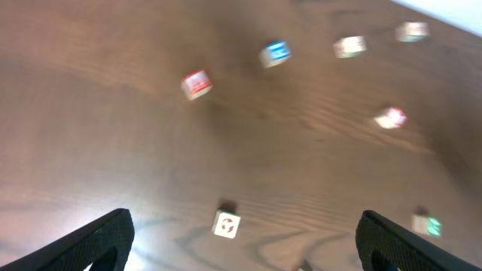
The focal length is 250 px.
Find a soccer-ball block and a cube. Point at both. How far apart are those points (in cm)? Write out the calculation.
Soccer-ball block: at (227, 220), depth ≈ 35.7 cm
Cube: at (196, 85), depth ≈ 37.2 cm
Offset in the image plane ≈ 20.6 cm
Depth offset = 37.2 − 35.7 = 1.5 cm
Distance = √(offset in the image plane² + depth offset²) = √(20.6² + 1.5²) = 20.7 cm
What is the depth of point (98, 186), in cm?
34.3
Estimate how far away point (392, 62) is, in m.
0.531
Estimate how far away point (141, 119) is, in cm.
37.1
